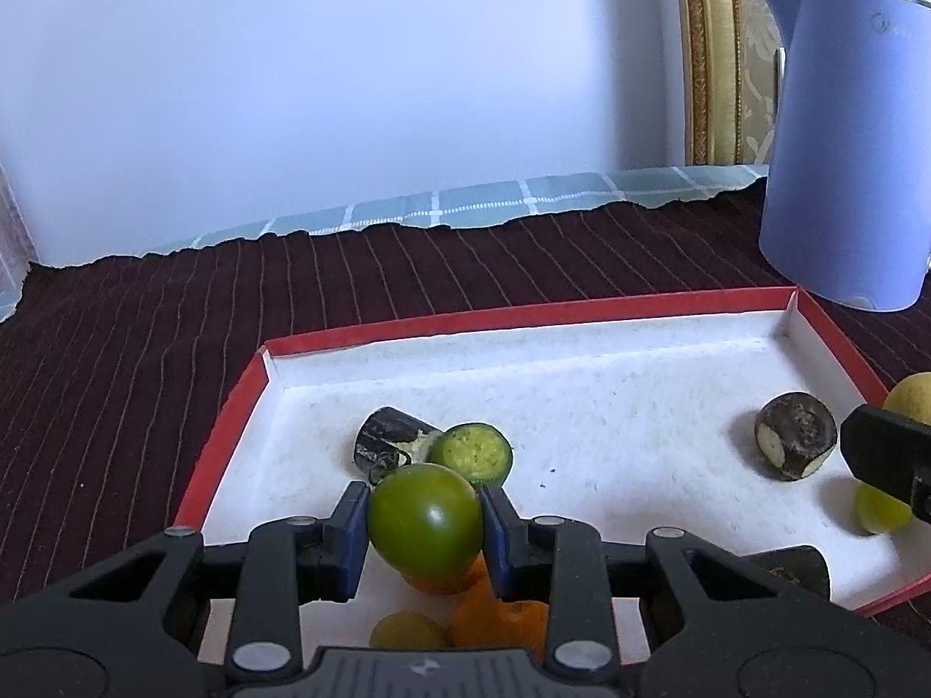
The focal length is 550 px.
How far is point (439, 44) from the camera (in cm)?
66.3
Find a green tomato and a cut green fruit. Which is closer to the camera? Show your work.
Green tomato: at (423, 512), depth ≈ 13.0 cm
Cut green fruit: at (475, 450), depth ≈ 22.0 cm
Depths: 13.0 < 22.0
Answer: green tomato
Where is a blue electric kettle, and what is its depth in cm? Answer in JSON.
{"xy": [858, 205], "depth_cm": 26.6}
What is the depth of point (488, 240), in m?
0.434
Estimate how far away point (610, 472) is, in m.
0.232
